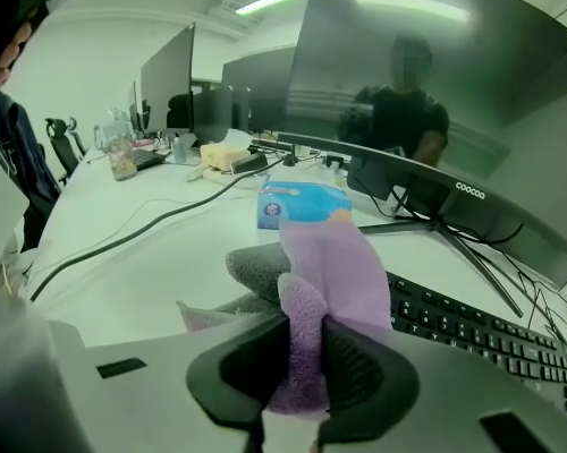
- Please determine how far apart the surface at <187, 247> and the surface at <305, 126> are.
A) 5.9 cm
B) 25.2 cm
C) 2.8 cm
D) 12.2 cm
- B)
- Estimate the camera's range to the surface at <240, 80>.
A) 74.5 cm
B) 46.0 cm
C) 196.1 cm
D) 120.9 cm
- A)
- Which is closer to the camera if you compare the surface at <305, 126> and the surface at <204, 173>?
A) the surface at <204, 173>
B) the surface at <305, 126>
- B)
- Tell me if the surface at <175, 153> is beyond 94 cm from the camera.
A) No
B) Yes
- A)
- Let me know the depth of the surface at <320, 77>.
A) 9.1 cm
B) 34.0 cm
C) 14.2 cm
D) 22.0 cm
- D)
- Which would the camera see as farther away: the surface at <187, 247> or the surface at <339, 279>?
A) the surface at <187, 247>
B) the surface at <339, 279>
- A)
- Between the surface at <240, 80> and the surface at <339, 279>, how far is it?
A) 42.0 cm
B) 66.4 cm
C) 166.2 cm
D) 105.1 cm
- D)
